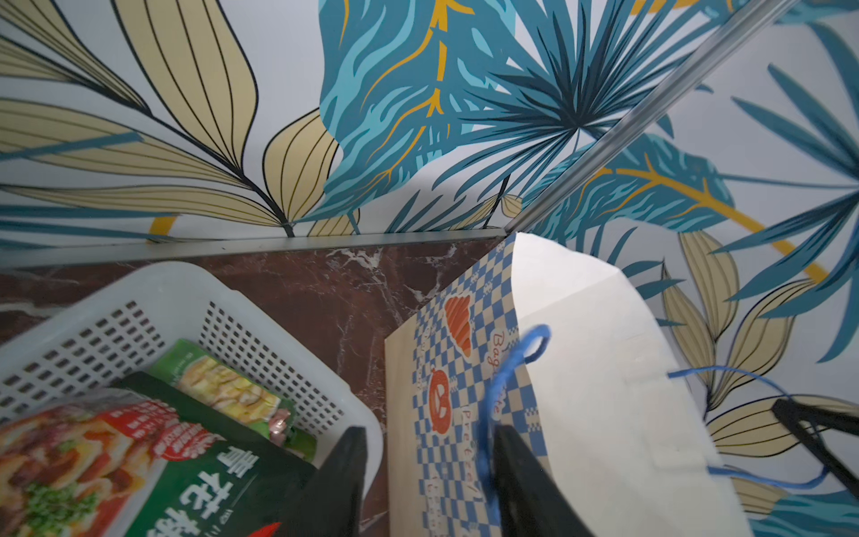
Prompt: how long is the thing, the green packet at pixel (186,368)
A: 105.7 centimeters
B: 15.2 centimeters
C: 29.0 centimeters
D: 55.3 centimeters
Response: B

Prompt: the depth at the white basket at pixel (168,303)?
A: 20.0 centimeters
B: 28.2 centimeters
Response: B

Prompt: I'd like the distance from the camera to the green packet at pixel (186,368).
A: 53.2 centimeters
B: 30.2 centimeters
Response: B

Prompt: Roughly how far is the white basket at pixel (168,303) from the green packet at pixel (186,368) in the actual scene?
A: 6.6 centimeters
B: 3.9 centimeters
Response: A

